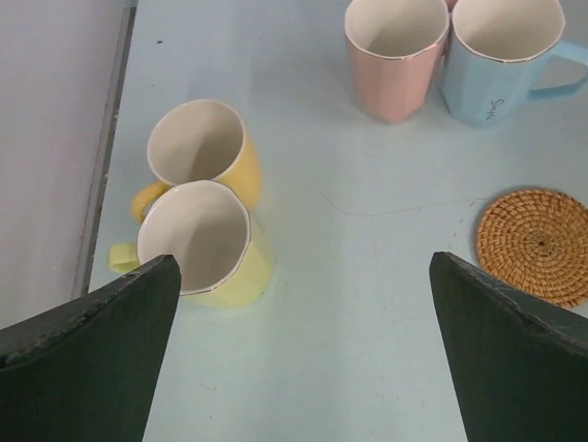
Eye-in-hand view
- If a robot told to pick up whichever of the yellow cup @ (202, 148) or the light blue cup @ (508, 22) is on the right grabbed the wrong one, which did it grab?
- the yellow cup
- Would pulling the light blue cup @ (508, 22) to the right bring it closer to the centre of the photo?
- no
- Printing this photo line by line beginning at the top, would the yellow cup @ (202, 148) start printing later than the light blue cup @ (508, 22)?
- yes
- Gripper shoves the yellow cup @ (202, 148) sideways, camera view: which way does it go, left or right?
- left
